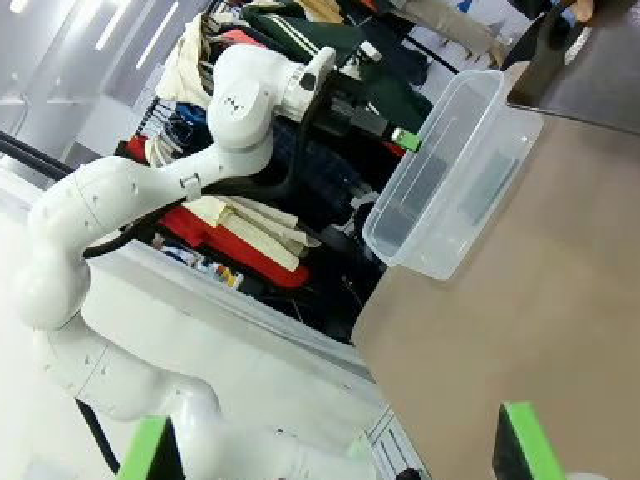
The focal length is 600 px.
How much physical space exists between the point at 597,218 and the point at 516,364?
0.632 feet

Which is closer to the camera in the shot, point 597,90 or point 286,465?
point 597,90

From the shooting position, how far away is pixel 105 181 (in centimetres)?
76.4

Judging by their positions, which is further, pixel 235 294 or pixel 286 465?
pixel 235 294

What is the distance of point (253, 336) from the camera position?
75.16 inches

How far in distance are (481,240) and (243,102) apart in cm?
40.1

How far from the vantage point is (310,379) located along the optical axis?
1974mm

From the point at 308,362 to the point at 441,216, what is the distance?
4.103 feet

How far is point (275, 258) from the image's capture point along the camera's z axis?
2.081 meters

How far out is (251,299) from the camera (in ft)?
7.383

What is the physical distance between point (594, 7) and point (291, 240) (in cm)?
147.6

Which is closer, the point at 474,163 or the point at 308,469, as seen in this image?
the point at 474,163

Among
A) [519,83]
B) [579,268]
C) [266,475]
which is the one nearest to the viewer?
[579,268]

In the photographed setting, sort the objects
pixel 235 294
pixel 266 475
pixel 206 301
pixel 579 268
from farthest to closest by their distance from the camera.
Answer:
1. pixel 235 294
2. pixel 206 301
3. pixel 266 475
4. pixel 579 268

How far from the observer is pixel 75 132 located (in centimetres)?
433.7

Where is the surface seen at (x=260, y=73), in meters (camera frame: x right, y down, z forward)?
(-0.089, -0.247, 0.871)

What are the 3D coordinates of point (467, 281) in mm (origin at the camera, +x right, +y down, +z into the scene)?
(209, 58, 833)

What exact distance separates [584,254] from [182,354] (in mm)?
1470

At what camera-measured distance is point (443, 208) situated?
82.6 centimetres

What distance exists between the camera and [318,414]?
6.612ft

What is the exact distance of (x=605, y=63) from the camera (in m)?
0.664

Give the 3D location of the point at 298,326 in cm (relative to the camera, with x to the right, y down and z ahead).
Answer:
(-8.3, 33.1, 228.8)

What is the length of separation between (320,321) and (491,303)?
1.816m
